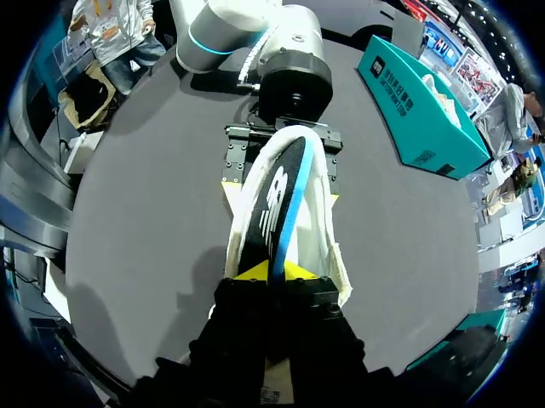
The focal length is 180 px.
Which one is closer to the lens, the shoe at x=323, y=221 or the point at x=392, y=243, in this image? shoe at x=323, y=221
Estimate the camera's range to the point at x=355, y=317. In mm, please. 179
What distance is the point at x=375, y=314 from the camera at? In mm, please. 182
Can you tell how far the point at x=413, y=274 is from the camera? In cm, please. 20.9
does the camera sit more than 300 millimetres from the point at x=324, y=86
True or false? false
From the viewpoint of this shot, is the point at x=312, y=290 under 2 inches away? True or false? false
